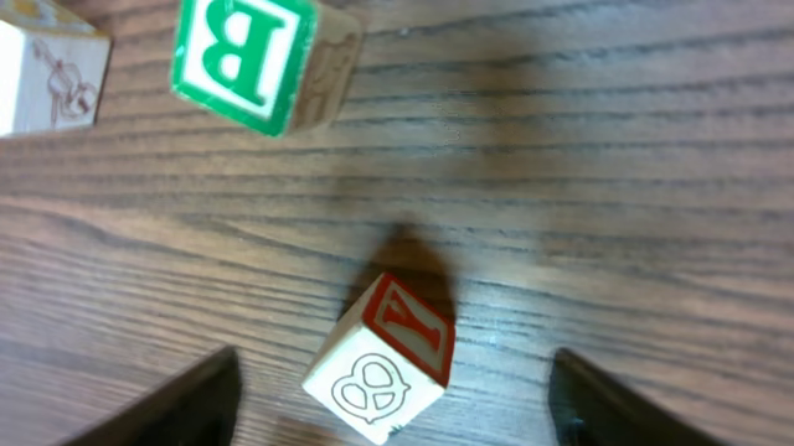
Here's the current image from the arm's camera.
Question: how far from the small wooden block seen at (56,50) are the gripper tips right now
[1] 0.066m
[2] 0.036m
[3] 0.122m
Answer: [3]

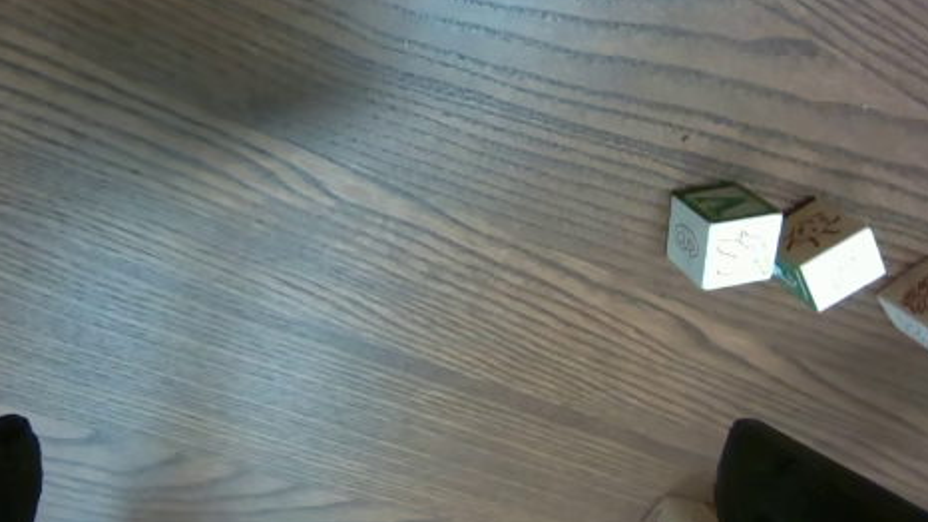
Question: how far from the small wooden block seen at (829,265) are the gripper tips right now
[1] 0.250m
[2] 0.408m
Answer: [1]

